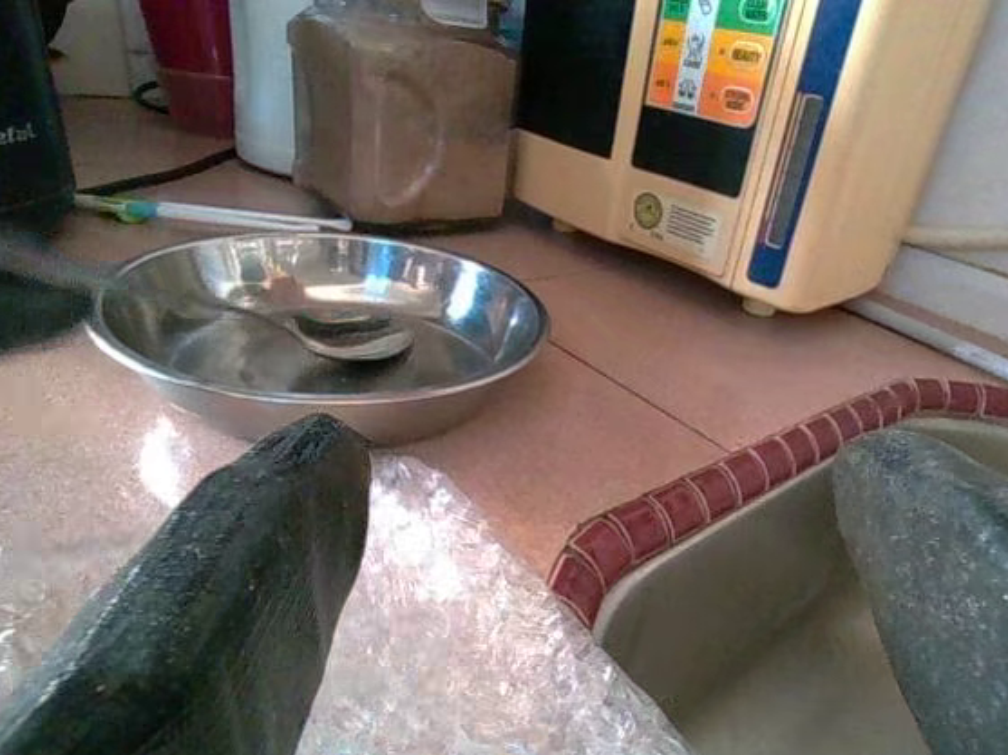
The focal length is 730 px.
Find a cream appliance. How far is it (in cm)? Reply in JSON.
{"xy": [746, 140], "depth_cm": 34.3}
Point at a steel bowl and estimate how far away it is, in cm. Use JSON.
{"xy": [223, 363], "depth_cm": 27.4}
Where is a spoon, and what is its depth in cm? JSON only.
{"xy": [335, 334], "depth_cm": 29.0}
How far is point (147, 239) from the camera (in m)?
0.381
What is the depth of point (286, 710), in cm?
7.2
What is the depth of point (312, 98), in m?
0.423
